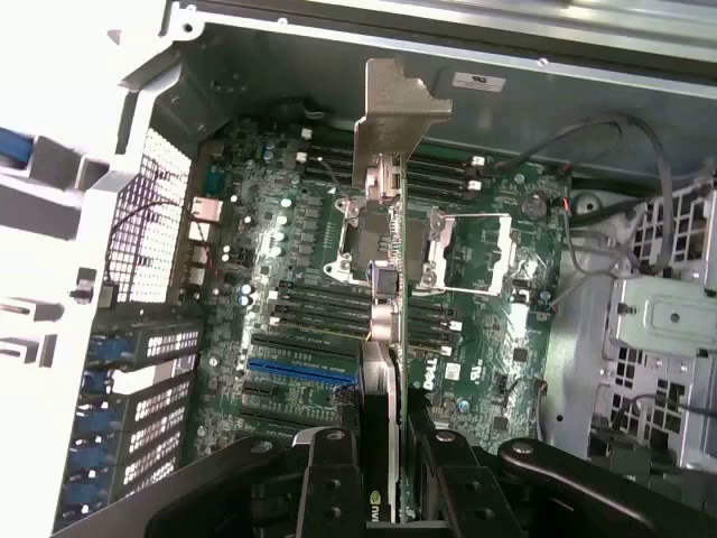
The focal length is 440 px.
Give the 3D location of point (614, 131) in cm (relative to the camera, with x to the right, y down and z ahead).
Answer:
(17.2, -9.5, 29.2)

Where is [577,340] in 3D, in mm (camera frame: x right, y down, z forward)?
(189, 56, 377)

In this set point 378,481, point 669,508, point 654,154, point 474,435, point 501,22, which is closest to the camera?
point 669,508

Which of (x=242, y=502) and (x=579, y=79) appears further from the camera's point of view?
(x=579, y=79)

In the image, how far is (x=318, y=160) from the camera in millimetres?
375

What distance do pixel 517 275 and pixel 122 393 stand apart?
302mm

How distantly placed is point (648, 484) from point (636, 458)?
1.7 centimetres

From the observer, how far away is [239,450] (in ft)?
0.331

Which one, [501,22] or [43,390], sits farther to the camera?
[43,390]

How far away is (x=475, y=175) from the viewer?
1.179ft

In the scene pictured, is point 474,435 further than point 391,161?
Yes

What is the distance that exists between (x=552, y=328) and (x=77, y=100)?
18.93 inches

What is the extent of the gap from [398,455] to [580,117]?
0.830ft

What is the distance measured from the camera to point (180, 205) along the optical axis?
0.335 metres

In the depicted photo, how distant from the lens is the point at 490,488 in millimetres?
83

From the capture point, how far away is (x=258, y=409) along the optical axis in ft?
1.198

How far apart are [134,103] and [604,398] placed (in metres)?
0.413

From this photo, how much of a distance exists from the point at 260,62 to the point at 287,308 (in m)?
0.185

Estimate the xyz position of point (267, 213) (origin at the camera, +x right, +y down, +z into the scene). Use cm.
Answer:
(-7.7, -5.2, 37.5)

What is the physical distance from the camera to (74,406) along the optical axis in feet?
0.726

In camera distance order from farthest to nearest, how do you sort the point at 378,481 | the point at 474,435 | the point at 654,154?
the point at 474,435 > the point at 654,154 > the point at 378,481

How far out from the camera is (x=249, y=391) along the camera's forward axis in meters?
0.360

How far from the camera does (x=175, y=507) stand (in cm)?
7.8
